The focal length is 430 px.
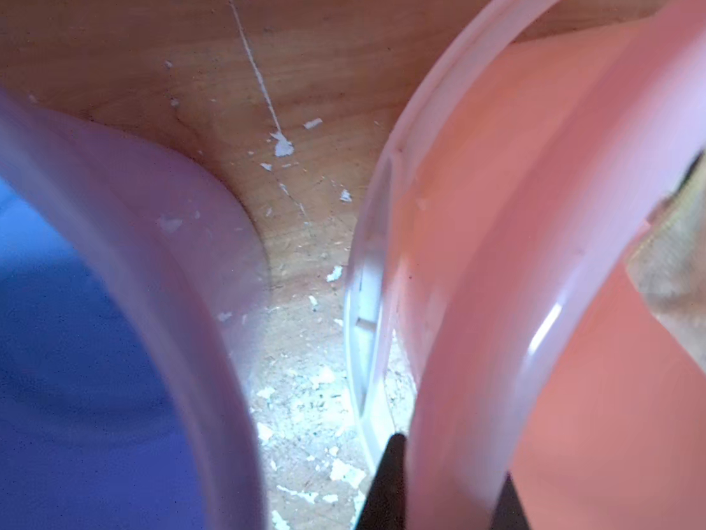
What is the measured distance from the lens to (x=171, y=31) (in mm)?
238

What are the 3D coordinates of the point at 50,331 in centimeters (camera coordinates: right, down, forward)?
(-15.4, 3.0, 26.9)

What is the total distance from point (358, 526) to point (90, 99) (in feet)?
0.818

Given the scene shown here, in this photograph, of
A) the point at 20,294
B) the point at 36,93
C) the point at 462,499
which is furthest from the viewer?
the point at 20,294

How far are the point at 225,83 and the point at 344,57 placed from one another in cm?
6.6

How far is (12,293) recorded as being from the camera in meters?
0.264

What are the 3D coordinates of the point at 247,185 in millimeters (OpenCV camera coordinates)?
(-56, -44, 257)

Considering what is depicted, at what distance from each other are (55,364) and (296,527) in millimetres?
165

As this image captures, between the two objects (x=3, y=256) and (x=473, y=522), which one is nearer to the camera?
(x=473, y=522)

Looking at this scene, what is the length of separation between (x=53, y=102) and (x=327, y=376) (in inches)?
7.85

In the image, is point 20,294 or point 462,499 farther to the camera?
point 20,294

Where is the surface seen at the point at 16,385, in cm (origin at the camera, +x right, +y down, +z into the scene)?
(-16.8, 5.5, 27.0)

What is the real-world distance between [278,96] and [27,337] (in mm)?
176

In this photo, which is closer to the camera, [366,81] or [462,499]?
[462,499]

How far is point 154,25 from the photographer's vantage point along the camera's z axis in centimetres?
23.8

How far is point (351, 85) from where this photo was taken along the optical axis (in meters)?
0.246

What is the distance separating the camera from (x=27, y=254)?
260 millimetres

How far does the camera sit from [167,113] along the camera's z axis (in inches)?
9.72

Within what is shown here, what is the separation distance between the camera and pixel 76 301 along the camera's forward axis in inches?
10.50

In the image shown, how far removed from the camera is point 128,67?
24.2 centimetres

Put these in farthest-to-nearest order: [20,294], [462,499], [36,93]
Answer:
[20,294]
[36,93]
[462,499]

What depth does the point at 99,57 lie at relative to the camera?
24.1cm
